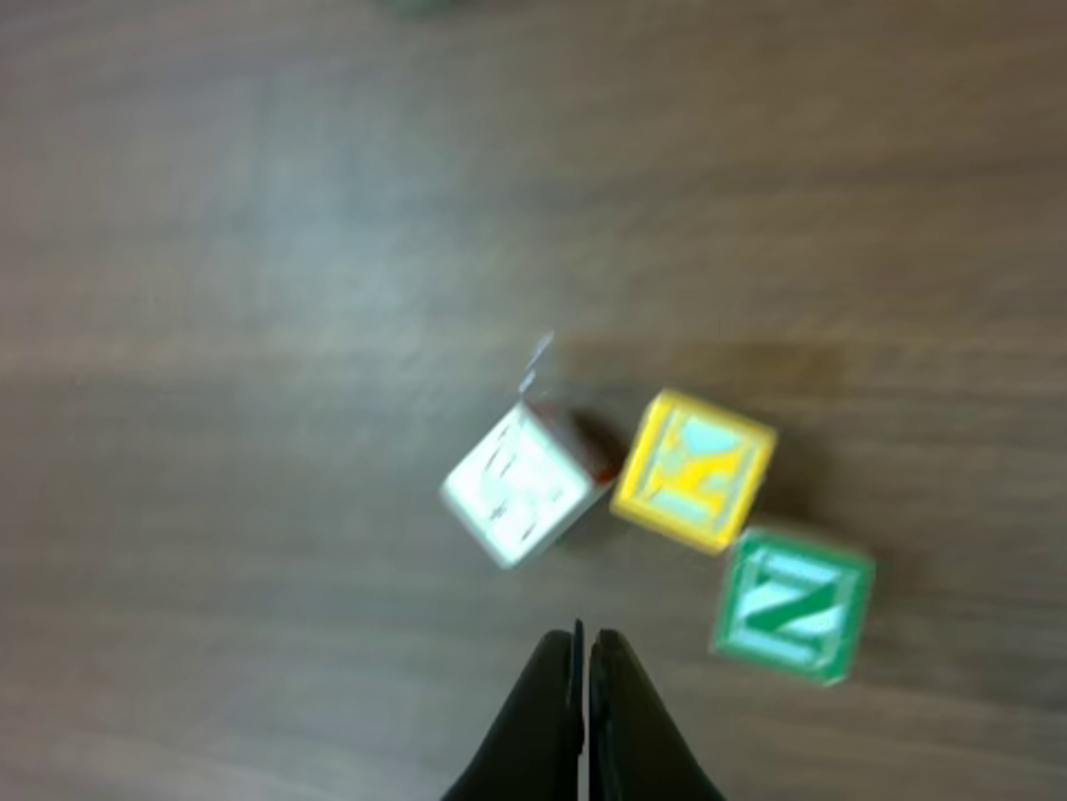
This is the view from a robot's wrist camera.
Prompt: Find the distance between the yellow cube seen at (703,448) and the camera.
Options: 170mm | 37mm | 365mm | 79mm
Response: 170mm

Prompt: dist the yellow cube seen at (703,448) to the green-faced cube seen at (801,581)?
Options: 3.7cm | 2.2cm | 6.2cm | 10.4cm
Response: 3.7cm

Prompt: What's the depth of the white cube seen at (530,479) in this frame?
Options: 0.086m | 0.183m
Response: 0.183m

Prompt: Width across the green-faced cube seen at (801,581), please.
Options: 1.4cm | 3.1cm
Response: 3.1cm

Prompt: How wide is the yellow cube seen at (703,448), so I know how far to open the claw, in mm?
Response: 30mm.

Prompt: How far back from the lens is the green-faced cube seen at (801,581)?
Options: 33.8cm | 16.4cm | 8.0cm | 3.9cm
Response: 16.4cm

